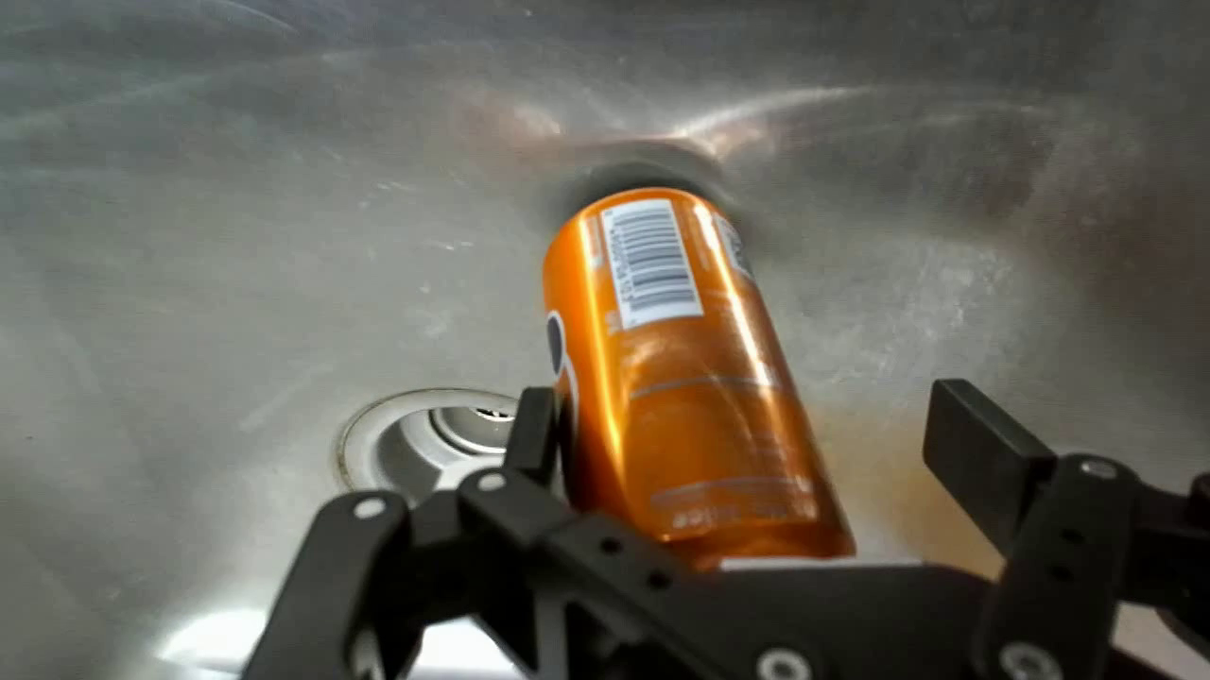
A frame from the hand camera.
I'd like to know the width of the barcode located at (648, 263). 17 mm.
checking depth order, the barcode located at (648, 263) or the orange can located at (691, 456) nearer the camera? The orange can.
